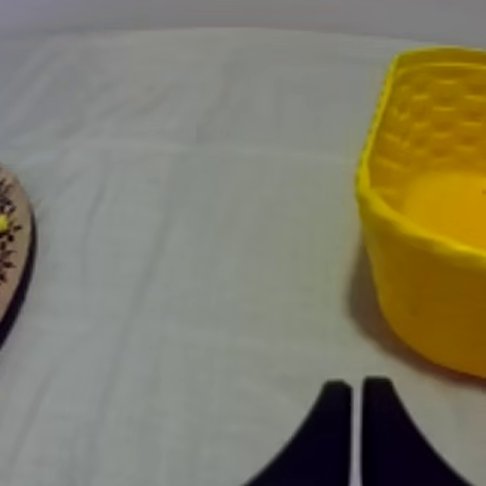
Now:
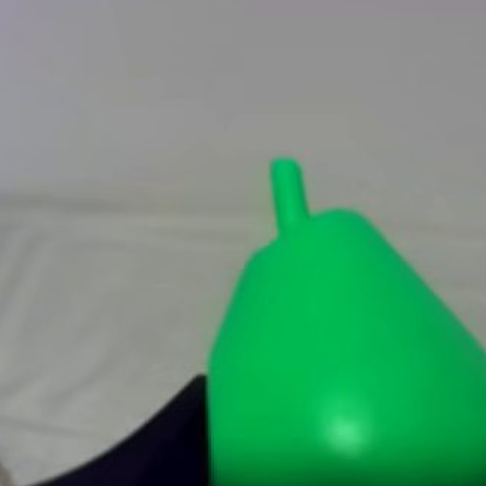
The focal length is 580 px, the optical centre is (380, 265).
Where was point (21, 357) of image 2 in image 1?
[34, 109]
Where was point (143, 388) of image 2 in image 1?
[146, 115]
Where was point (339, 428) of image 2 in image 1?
out of view
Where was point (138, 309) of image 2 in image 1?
[145, 76]
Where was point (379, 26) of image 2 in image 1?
out of view
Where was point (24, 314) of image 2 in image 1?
[40, 87]
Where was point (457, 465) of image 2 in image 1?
out of view
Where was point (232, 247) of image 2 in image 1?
[225, 46]
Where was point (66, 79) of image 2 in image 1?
out of view
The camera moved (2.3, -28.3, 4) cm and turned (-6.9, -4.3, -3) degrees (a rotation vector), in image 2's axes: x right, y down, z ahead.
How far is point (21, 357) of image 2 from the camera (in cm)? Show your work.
Same point in image 1: (34, 109)
Lens distortion: too large to triangulate
Depth by eye: about 40.1 cm
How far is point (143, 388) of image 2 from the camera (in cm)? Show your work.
Same point in image 1: (146, 115)
Lens distortion: too large to triangulate
Depth by eye: about 40.4 cm
